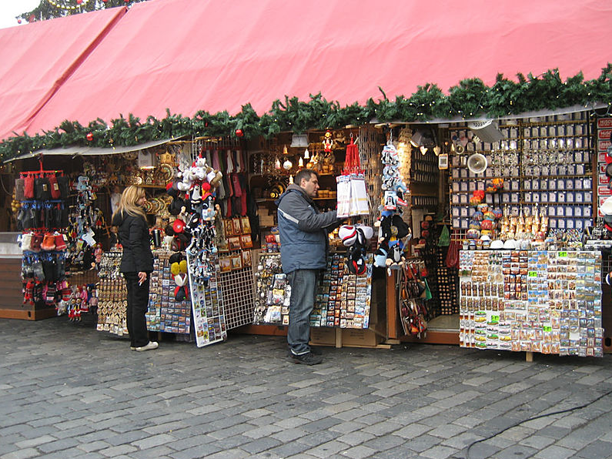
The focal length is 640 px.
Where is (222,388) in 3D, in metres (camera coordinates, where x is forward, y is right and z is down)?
(5.59, -0.74, 1.40)

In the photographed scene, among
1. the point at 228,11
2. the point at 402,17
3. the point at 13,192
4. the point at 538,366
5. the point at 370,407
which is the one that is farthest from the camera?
the point at 13,192

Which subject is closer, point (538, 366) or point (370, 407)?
point (370, 407)

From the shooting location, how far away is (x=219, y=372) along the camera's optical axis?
6.15 m

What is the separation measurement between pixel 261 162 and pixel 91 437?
4434mm

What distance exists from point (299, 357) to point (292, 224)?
1.36 metres

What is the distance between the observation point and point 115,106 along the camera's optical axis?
26.6ft

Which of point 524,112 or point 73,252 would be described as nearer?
point 524,112

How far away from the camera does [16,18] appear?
2368 cm

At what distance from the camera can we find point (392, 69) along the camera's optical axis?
6.59 meters

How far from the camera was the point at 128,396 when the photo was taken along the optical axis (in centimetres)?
543

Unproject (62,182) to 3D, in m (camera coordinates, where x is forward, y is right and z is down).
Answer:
(8.63, -3.28, -0.63)

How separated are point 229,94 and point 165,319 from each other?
2.73 m

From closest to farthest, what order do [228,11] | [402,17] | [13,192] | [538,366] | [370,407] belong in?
1. [370,407]
2. [538,366]
3. [402,17]
4. [228,11]
5. [13,192]

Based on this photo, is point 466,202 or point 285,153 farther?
point 285,153

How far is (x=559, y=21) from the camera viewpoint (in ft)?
20.5

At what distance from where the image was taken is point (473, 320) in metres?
6.31

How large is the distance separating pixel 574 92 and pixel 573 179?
4.73ft

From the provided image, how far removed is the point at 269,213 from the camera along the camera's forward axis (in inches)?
337

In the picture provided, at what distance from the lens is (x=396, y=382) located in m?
5.62

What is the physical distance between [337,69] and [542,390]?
12.7 ft

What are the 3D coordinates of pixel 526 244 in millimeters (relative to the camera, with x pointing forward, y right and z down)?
(6246, 2175, 148)

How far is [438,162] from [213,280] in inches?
123
